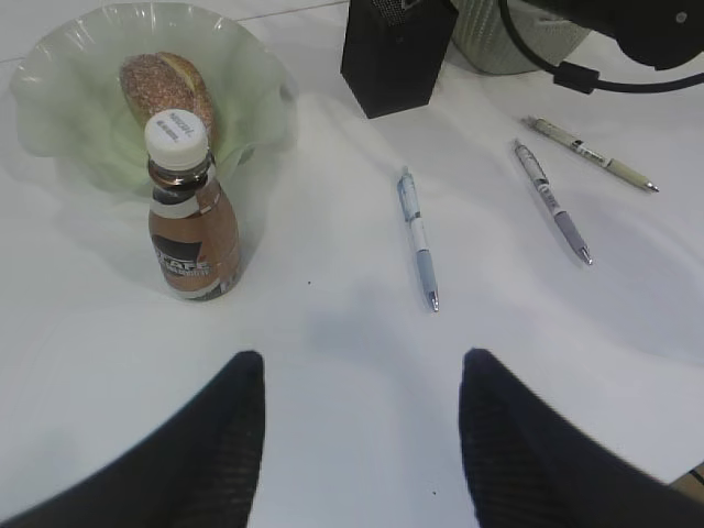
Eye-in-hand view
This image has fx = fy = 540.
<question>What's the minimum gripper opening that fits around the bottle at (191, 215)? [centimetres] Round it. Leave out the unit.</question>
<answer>5</answer>
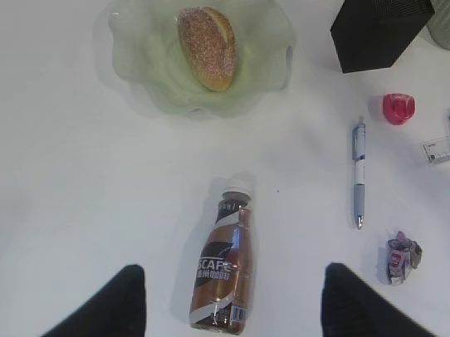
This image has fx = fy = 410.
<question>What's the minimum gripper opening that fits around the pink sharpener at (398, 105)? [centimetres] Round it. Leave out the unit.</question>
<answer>4</answer>
